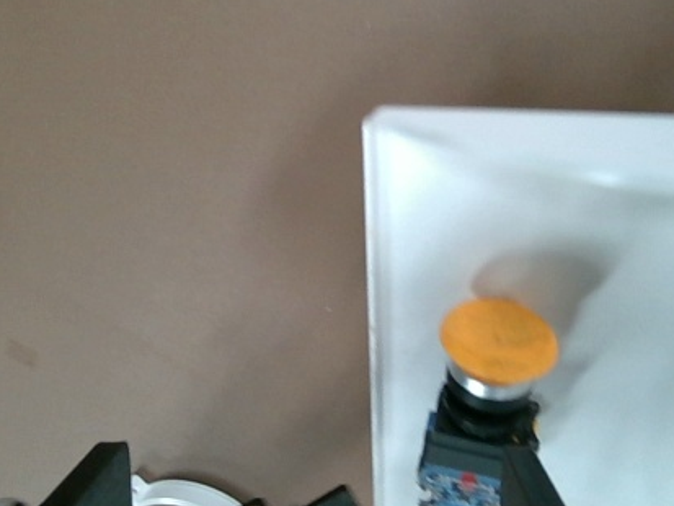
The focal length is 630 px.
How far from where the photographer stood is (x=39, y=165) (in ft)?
1.66

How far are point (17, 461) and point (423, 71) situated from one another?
0.60 m

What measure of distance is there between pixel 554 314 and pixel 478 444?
0.167ft

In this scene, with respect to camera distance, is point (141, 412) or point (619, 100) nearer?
point (619, 100)

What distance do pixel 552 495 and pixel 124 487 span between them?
9.7 centimetres

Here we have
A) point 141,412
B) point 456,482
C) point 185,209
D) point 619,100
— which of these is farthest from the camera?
point 141,412

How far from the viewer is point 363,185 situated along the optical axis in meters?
0.45

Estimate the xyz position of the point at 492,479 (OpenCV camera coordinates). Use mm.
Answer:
(53, 77, 216)

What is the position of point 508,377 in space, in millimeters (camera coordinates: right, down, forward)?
(52, 38, 192)

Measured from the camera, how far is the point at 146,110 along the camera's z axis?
1.512ft

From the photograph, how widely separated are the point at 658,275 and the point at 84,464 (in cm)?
16.2

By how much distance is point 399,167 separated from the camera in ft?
0.63

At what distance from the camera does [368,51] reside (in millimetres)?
403

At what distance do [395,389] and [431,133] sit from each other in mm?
111

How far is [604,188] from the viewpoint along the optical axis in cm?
17.0

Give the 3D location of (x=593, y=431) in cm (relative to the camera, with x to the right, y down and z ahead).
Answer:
(9.5, 6.6, 23.1)

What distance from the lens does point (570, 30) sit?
0.37 m

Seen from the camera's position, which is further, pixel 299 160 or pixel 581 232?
pixel 299 160

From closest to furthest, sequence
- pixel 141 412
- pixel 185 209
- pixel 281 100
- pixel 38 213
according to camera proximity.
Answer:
pixel 281 100 → pixel 185 209 → pixel 38 213 → pixel 141 412

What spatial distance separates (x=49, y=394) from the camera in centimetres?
63.1

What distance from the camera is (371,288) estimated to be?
23.0 centimetres

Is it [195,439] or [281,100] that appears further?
[195,439]

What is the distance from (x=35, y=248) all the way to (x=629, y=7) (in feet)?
1.60
